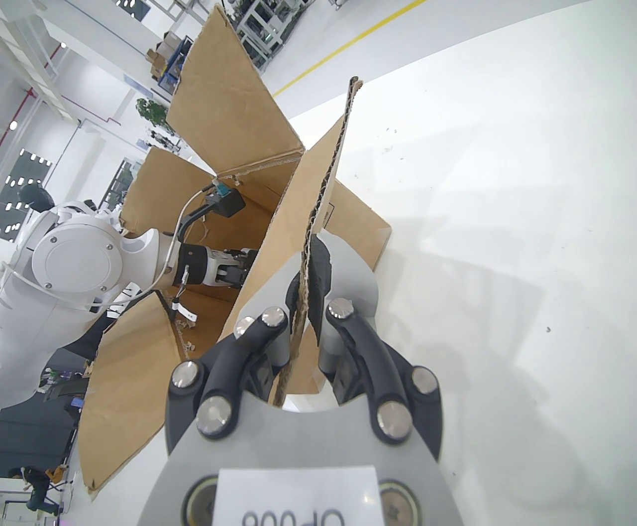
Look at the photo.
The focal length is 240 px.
**I need to know which of the surface at (455, 170) and the surface at (523, 237) is farther from the camera.**
the surface at (455, 170)

**For this image, is the camera closer to the surface at (551, 137) or not, when compared with the surface at (440, 490)? True or false?**
false

**farther from camera: the surface at (413, 319) or the surface at (121, 339)?**
the surface at (121, 339)

**What depth does the camera see the surface at (152, 353) at?**
~0.243 m

**Tell me how far it is between the surface at (440, 490) and the surface at (523, 237).**
~0.236 m

